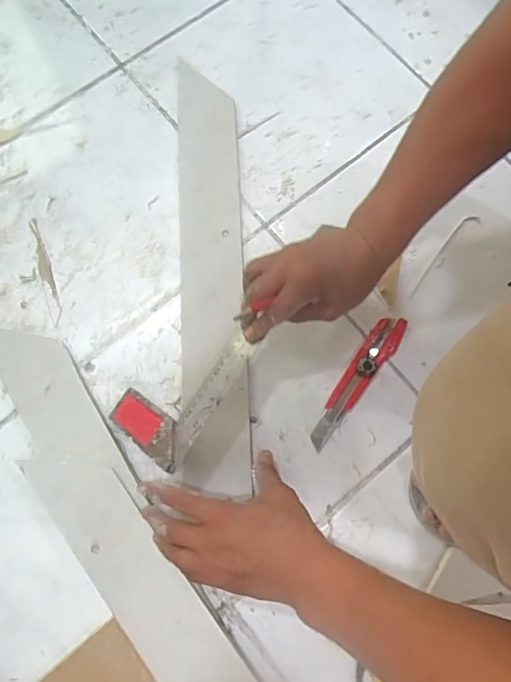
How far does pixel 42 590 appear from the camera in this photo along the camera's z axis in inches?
19.41

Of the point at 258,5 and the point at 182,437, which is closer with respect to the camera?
the point at 182,437

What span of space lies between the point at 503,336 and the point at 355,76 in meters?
0.562

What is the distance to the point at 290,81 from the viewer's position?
2.075 feet

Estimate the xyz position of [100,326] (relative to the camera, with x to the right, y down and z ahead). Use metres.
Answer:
(-0.177, -0.017, 0.557)

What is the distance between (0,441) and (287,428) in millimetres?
308

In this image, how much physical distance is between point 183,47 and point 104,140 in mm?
170

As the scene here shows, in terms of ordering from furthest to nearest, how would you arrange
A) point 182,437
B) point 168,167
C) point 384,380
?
point 168,167
point 384,380
point 182,437

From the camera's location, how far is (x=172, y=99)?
0.621m

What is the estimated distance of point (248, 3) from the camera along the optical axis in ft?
2.175

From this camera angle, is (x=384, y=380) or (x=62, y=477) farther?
(x=384, y=380)

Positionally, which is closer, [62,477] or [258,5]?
[62,477]

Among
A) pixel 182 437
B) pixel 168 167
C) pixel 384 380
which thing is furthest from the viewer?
pixel 168 167

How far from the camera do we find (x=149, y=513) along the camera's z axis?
464mm

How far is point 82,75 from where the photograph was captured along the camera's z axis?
628 millimetres

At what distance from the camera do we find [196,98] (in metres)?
0.619

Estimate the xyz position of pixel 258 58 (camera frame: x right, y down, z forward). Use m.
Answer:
(0.003, -0.366, 0.634)

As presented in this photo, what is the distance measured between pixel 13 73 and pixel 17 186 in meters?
0.157

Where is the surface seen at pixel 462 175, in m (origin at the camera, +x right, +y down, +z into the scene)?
(0.164, -0.131, 0.387)

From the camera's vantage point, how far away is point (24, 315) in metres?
0.558

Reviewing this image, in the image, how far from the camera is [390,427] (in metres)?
0.539

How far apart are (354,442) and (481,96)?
13.46 inches

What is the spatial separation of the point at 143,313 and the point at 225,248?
4.86 inches
